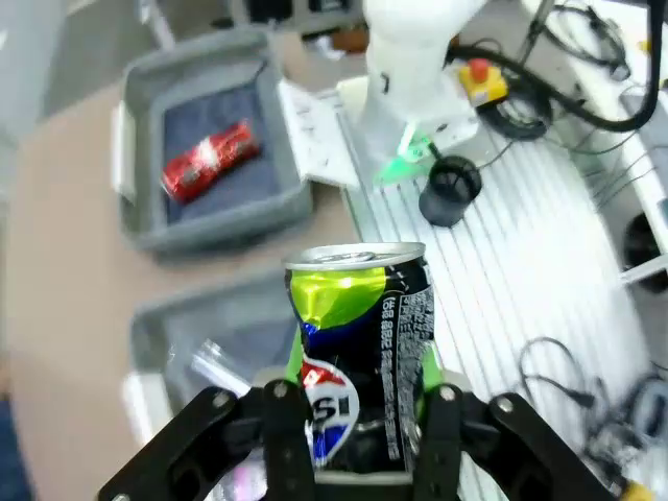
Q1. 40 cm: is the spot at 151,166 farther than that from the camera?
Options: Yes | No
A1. Yes

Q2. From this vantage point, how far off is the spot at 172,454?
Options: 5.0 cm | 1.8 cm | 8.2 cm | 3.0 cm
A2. 8.2 cm

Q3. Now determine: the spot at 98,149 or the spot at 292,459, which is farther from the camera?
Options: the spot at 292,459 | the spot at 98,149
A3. the spot at 98,149

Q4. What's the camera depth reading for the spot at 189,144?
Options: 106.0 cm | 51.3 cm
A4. 51.3 cm

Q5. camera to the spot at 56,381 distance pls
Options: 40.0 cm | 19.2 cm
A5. 40.0 cm

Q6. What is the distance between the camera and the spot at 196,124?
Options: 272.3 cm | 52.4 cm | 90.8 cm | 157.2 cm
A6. 52.4 cm

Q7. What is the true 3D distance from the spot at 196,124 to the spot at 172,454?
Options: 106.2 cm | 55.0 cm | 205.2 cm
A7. 55.0 cm

